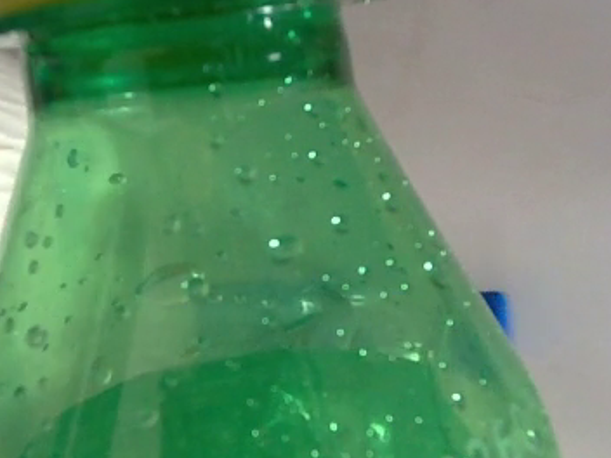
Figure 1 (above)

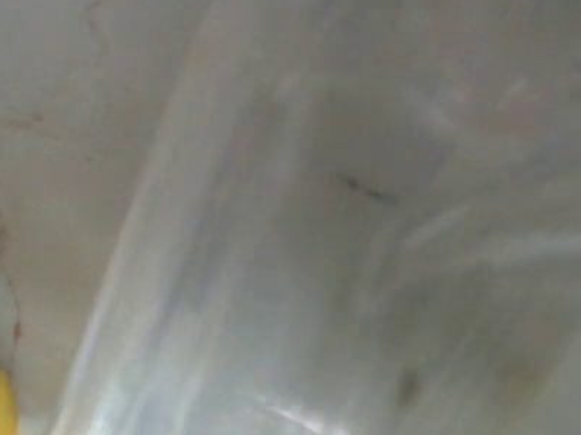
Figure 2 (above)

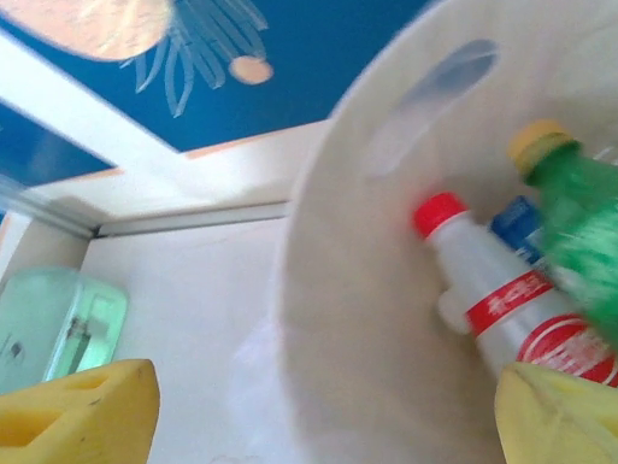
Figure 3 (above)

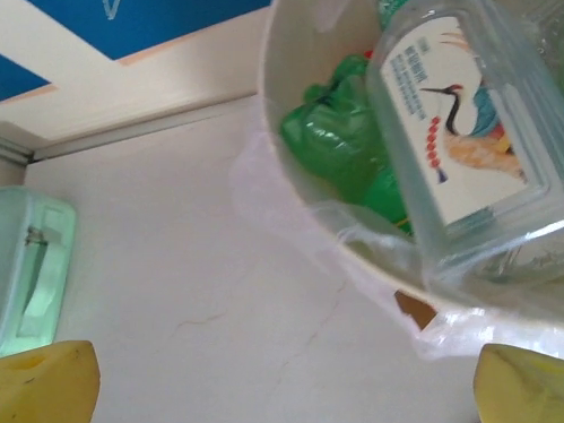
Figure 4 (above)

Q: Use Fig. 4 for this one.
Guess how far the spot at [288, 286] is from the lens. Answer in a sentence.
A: That's 20.5 inches.
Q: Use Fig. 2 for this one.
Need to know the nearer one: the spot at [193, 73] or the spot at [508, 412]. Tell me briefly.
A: The spot at [193, 73], it seems.
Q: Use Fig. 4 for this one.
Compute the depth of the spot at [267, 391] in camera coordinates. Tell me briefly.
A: Close to 19.6 inches.
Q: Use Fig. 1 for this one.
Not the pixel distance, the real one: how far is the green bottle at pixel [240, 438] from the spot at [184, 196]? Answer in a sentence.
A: It's about 0.9 inches.
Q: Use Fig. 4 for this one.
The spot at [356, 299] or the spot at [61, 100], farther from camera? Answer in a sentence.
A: The spot at [61, 100] is further away.
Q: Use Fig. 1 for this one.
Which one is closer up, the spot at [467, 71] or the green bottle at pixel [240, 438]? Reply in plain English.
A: The green bottle at pixel [240, 438], by the look of it.
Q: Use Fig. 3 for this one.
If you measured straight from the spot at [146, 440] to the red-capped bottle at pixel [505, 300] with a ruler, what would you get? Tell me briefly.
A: About 7.3 inches apart.
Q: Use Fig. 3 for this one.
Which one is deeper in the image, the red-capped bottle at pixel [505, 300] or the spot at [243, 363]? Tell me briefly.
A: The red-capped bottle at pixel [505, 300], I'd say.
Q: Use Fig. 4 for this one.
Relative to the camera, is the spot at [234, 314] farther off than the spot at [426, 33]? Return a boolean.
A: true
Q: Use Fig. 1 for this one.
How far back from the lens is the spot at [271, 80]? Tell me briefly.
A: Roughly 2.6 inches.
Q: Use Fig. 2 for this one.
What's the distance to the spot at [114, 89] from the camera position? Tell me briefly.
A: 2.8 inches or so.
